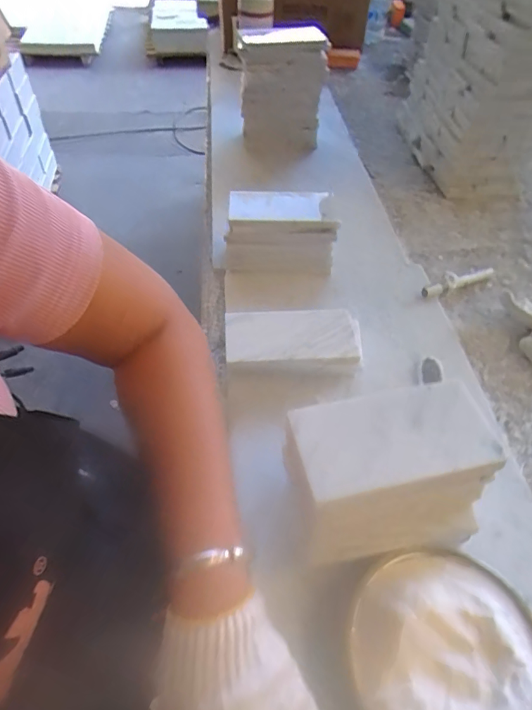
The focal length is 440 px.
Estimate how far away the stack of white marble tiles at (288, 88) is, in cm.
81.2
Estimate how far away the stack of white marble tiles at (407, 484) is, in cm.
36.3
